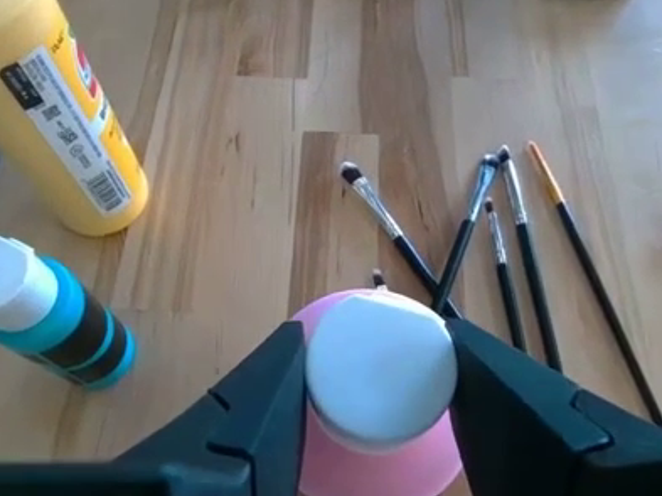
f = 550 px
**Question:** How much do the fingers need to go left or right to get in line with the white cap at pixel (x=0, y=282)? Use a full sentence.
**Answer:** To line the gripper up with the white cap at pixel (x=0, y=282), it needs to move 113 millimetres to the left.

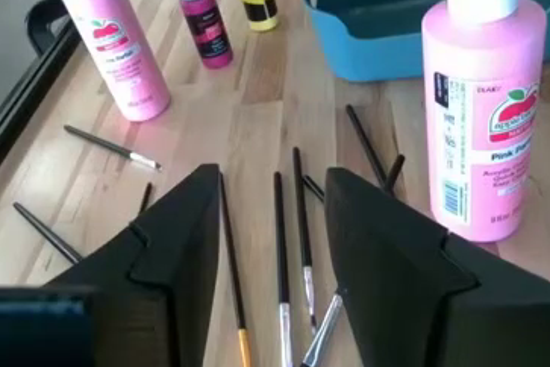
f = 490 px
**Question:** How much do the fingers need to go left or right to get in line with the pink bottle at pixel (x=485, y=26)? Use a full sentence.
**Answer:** To line the gripper up with the pink bottle at pixel (x=485, y=26), it needs to move 97 millimetres to the right.

